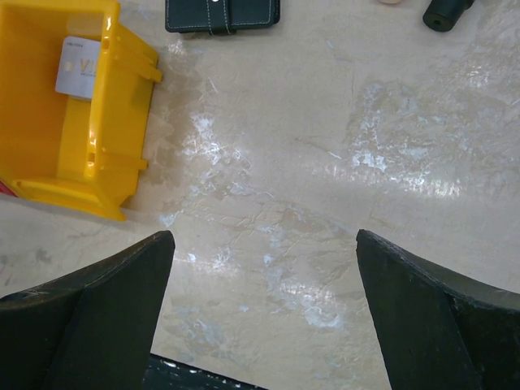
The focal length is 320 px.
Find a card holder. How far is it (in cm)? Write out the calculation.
Location: (215, 16)
Opposite edges: (166, 17), (279, 17)
Apparent size = 279 - 166 = 113 px
Real size ≈ 10.7 cm
Distance = focal length · real size / apparent size = 320 · 10.7 / 113 = 30.3 cm
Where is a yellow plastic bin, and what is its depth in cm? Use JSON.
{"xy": [71, 150], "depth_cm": 34.3}
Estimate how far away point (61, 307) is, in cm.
7.0
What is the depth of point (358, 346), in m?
0.281
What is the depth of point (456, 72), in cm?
26.1
